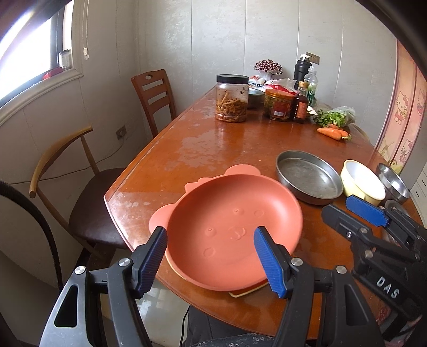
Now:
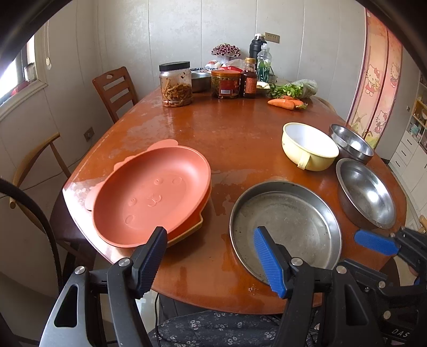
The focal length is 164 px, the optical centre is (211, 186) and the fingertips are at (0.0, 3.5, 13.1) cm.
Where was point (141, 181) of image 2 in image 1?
[218, 208]
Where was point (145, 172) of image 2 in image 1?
[223, 198]
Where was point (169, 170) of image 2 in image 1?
[251, 200]
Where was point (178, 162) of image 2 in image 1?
[261, 194]
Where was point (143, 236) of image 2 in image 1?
[228, 277]
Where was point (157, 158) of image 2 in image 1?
[236, 185]
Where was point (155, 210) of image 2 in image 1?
[239, 245]
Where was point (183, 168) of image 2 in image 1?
[267, 200]
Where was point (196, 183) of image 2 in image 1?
[285, 221]
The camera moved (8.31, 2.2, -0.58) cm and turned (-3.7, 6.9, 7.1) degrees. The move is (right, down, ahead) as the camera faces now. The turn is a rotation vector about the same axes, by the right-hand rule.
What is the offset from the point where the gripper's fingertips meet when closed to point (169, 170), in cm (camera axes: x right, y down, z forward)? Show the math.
Same point in image 1: (251, 200)
Lens distortion: small
Without the rotation = (251, 200) rotated by (3.7, -6.9, -7.1) degrees = (231, 185)
Shift in x = 231 - 169 = 62 px
Pixels from centre = 231 - 211 = 20 px
Depth = (focal length · move right - pixels from centre · move ahead) / shift = (164 · 8.31 - 20 · (-0.58)) / 62 = (1362.84 - (-11.6)) / 62 = 1374.44 / 62 = 22.2 cm
Right of the camera = (x - centre x) · depth / focal length = (169 - 211) · 22.2 / 164 = -5.7 cm
Down from the camera = (y - centre y) · depth / focal length = (170 - 186) · 22.2 / 164 = -2.2 cm
Offset = (right, down, depth) - fingertips = (-5.7, -2.2, 22.2) - (0.0, 3.5, 13.1) = (-5.7, -5.7, 9.1) cm
Between the fingers? no
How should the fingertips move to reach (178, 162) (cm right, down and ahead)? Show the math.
Same point in image 1: (261, 194)
Lens distortion: small
Without the rotation = (261, 194) rotated by (3.7, -6.9, -7.1) degrees = (240, 178)
Shift in x = 240 - 178 = 62 px
Pixels from centre = 240 - 211 = 29 px
Depth = (focal length · move right - pixels from centre · move ahead) / shift = (164 · 8.31 - 29 · (-0.58)) / 62 = (1362.84 - (-16.82)) / 62 = 1379.66 / 62 = 22.3 cm
Right of the camera = (x - centre x) · depth / focal length = (178 - 211) · 22.3 / 164 = -4.5 cm
Down from the camera = (y - centre y) · depth / focal length = (162 - 186) · 22.3 / 164 = -3.3 cm
Offset = (right, down, depth) - fingertips = (-4.5, -3.3, 22.3) - (0.0, 3.5, 13.1) = (-4.5, -6.8, 9.2) cm
Between the fingers? no
